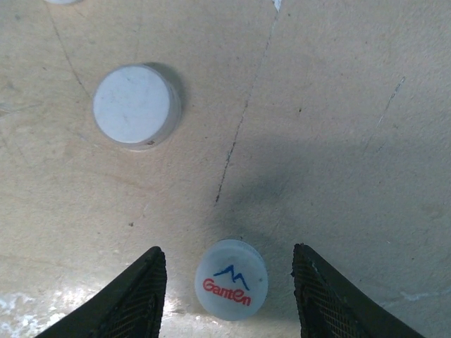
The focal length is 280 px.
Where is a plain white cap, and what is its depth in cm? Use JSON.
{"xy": [135, 105], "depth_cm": 12.6}
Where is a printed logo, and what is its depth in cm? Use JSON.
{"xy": [231, 279], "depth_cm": 11.4}
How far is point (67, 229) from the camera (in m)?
0.134
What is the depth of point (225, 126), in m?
0.134
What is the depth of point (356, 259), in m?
0.124
